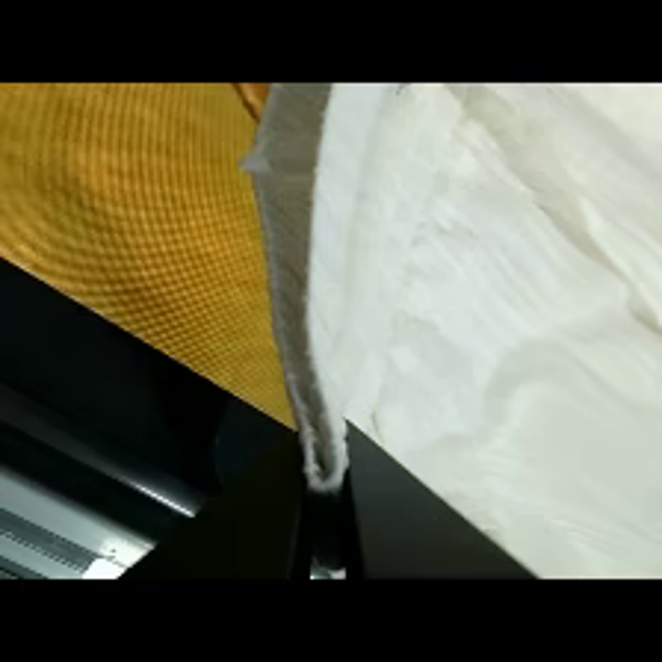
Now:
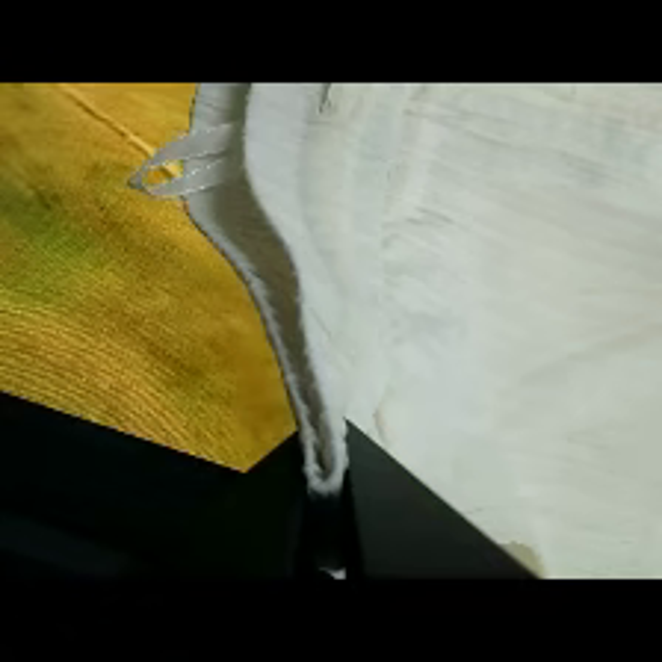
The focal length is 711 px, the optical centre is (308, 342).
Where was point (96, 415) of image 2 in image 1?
[104, 309]
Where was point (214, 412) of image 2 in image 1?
[214, 330]
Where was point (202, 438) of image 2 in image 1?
[197, 352]
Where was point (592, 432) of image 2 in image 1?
[535, 420]
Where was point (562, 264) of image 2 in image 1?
[549, 269]
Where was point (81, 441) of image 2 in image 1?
[83, 330]
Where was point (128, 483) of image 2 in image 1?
[119, 378]
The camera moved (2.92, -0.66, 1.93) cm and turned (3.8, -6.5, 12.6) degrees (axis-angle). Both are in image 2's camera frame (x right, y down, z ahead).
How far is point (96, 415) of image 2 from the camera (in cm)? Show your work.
Same point in image 1: (104, 309)
Lens distortion: small
Corrected for the turn = (104, 309) rotated by (-3.8, 6.5, -12.6) degrees = (191, 392)
Shift in x = 191 - 96 = 95 px
Pixels from centre = 191 - 308 = -117 px
Depth = (focal length * move right - pixels from centre * move ahead) / shift = (711 * 2.92 - (-117) * 1.93) / 95 = (2076.12 - (-225.81)) / 95 = 2301.93 / 95 = 24.2 cm
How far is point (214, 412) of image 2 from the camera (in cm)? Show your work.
Same point in image 1: (214, 330)
Lens distortion: small
Corrected for the turn = (214, 330) rotated by (-3.8, 6.5, -12.6) degrees = (299, 389)
Shift in x = 299 - 214 = 85 px
Pixels from centre = 299 - 308 = -9 px
Depth = (focal length * move right - pixels from centre * move ahead) / shift = (711 * 2.92 - (-9) * 1.93) / 85 = (2076.12 - (-17.37)) / 85 = 2093.49 / 85 = 24.6 cm
